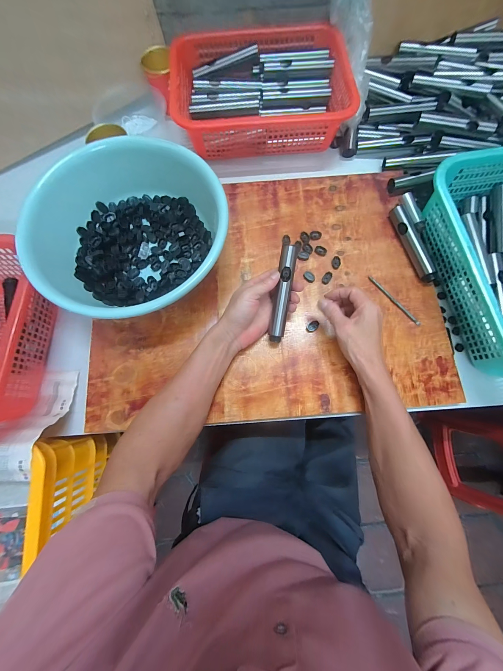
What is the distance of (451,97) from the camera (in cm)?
45.9

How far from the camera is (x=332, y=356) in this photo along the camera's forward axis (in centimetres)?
40.1

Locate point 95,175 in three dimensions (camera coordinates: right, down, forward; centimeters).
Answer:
(-26.2, -26.9, 39.9)

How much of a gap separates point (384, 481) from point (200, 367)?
0.308 metres

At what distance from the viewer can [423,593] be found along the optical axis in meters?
0.257

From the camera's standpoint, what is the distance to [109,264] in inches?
16.63

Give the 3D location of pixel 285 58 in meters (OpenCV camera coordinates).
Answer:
(0.067, -0.544, 0.466)

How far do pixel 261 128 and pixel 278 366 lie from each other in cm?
43.8

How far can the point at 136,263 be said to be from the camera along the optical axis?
1.414 feet

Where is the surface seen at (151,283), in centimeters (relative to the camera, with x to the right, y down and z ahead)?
(-17.4, -9.1, 41.5)

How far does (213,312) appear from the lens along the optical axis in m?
0.422

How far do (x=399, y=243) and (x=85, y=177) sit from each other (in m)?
0.561

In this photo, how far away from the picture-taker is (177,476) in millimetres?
943

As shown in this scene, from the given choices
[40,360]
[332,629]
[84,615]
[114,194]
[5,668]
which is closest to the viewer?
[5,668]

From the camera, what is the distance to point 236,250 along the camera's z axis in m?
0.444

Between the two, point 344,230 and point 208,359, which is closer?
point 208,359

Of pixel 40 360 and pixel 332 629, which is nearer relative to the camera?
pixel 332 629

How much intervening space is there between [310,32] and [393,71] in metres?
0.184

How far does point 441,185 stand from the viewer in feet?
1.222

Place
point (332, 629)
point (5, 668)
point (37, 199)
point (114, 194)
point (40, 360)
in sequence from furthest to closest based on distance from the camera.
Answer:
point (114, 194)
point (40, 360)
point (37, 199)
point (332, 629)
point (5, 668)

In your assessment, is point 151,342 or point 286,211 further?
point 286,211

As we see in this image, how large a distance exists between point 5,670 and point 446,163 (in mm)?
712

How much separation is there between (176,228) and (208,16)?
426mm
